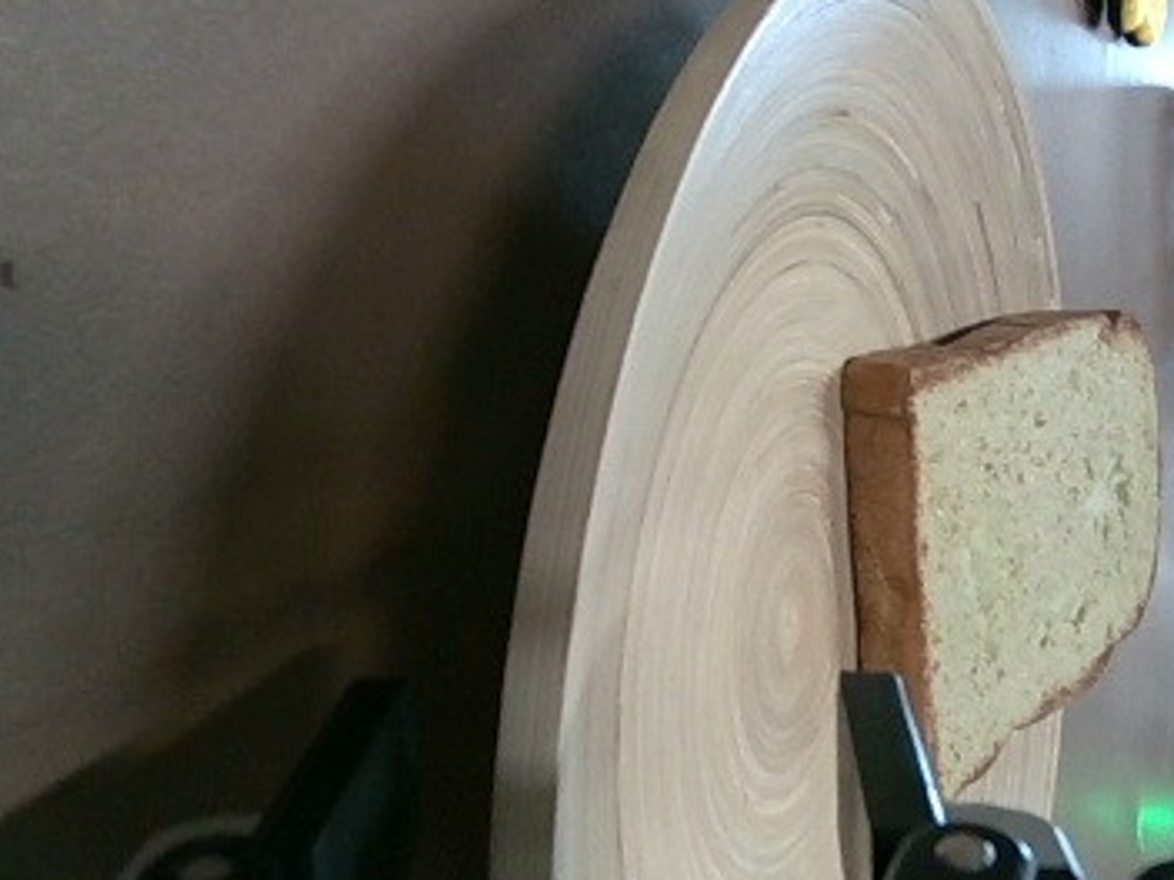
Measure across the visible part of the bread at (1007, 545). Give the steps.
Real span ~ 10.9 cm
Edge pixels: (994, 320), (1019, 729)
Span in pixels = sqrt((1019 - 994)**2 + (729 - 320)**2) = 410 px
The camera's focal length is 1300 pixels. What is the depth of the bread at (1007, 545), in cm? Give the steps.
Depth = focal length * real span / span in pixels = 1300 * 10.9 / 410 = 34.6 cm
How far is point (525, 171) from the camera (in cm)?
21.4
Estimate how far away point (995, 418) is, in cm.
32.8
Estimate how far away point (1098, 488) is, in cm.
37.8
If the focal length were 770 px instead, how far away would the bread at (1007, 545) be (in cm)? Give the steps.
Depth = focal length * real span / span in pixels = 770 * 10.9 / 410 = 20.5 cm
